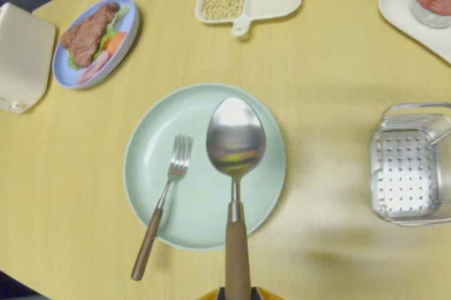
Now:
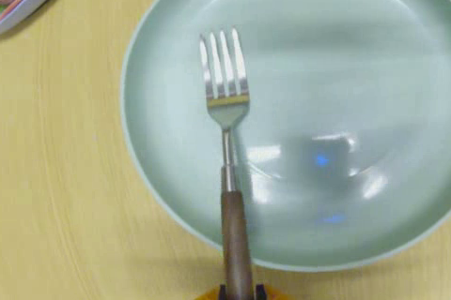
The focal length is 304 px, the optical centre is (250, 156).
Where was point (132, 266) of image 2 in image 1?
[114, 227]
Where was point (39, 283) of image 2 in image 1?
[67, 229]
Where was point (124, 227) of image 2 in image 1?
[116, 208]
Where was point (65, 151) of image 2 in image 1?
[101, 167]
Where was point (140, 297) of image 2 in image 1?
[112, 243]
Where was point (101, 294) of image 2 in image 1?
[95, 238]
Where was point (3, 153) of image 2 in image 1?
[69, 158]
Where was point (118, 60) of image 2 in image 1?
[133, 130]
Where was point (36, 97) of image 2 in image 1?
[93, 135]
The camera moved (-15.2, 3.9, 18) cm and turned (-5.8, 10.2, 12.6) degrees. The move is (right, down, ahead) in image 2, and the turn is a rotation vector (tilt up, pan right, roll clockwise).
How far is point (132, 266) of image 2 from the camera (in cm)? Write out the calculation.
Same point in image 1: (114, 227)
Lens distortion: too large to triangulate
Depth by eye: about 17.4 cm
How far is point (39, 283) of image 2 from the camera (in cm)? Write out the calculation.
Same point in image 1: (67, 229)
Lens distortion: too large to triangulate
Depth by eye: about 18.7 cm
